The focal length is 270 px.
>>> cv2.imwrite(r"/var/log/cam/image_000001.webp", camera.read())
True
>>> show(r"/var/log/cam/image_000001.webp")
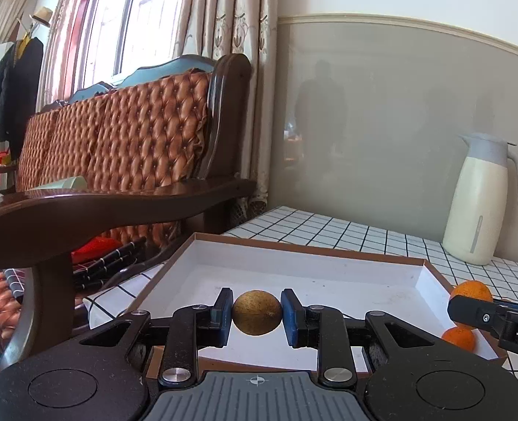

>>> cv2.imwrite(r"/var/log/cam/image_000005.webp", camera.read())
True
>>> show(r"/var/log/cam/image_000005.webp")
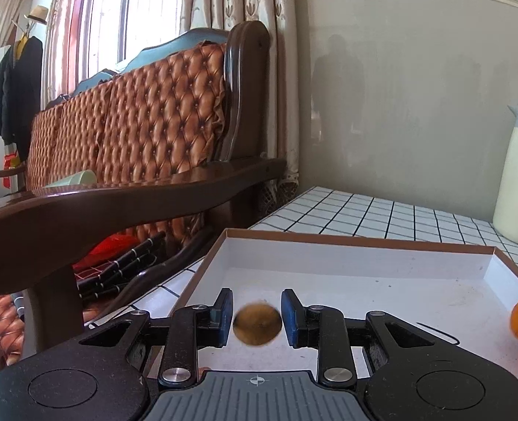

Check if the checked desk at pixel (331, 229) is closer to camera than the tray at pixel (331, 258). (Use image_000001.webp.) No.
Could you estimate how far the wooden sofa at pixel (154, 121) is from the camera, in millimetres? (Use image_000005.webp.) 612 millimeters.
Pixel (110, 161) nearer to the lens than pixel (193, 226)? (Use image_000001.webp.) No.
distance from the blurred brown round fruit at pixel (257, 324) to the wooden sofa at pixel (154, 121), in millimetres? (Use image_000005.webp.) 611 millimeters.
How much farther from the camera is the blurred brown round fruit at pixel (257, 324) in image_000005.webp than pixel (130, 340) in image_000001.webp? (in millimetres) 56 millimeters.
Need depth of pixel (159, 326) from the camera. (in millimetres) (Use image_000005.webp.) 87 millimeters.
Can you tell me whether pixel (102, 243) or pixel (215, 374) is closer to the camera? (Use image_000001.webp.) Pixel (215, 374).
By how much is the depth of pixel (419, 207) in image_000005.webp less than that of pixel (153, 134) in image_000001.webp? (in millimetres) 149 millimeters.
